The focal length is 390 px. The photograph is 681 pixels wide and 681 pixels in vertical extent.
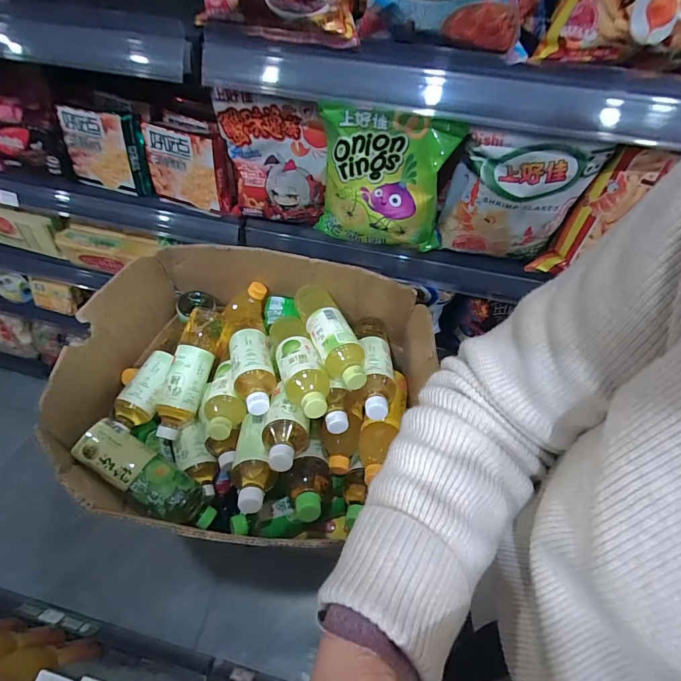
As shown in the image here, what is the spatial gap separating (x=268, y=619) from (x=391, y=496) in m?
1.060

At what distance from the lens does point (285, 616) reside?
1041 mm

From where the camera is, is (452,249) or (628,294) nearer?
(628,294)

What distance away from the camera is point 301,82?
412 mm

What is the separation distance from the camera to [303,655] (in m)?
0.994

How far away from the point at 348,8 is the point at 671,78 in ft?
1.020

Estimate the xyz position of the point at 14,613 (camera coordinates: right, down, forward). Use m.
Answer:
(-0.770, 0.645, 0.919)

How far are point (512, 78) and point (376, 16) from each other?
14.5 centimetres

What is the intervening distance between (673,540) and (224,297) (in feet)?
2.273

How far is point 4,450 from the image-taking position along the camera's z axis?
1213 millimetres

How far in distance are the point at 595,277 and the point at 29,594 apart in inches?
55.70

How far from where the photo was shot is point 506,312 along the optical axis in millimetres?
636

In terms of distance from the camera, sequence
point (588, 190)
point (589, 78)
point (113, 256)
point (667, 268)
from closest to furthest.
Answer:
point (667, 268), point (589, 78), point (588, 190), point (113, 256)

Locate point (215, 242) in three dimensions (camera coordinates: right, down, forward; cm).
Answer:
(-21.3, -16.8, 66.4)

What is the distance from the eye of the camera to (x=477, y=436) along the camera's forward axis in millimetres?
253

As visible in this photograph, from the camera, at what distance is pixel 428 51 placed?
382 mm

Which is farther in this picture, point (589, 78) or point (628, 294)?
point (589, 78)

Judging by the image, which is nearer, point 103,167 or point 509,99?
point 509,99

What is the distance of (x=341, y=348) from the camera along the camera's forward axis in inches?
20.98

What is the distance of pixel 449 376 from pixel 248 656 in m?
1.085

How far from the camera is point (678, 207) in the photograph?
176 mm

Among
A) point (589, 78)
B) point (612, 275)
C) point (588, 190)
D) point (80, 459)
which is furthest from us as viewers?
point (80, 459)

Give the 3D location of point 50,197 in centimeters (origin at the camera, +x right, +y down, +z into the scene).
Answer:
(-51.0, -25.2, 68.3)
